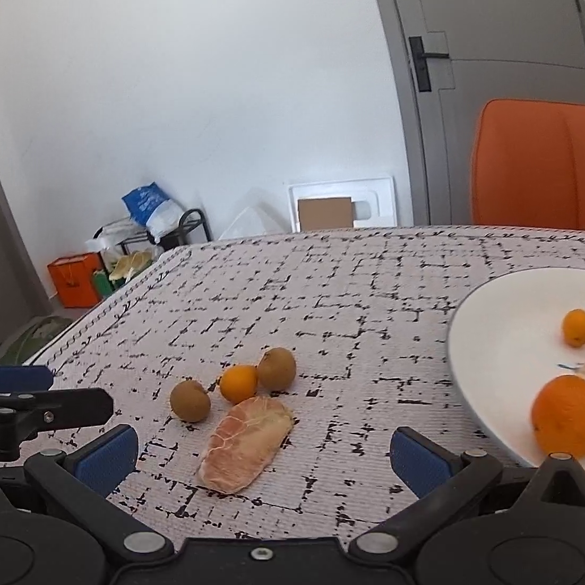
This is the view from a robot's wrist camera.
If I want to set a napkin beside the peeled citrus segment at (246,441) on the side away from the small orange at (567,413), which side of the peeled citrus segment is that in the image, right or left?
left
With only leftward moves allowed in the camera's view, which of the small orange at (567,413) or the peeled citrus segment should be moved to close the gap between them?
the small orange
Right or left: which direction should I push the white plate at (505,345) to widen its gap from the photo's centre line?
right
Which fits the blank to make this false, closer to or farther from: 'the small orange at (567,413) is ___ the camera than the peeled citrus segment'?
farther from
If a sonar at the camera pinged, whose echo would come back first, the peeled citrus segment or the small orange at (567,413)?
the small orange
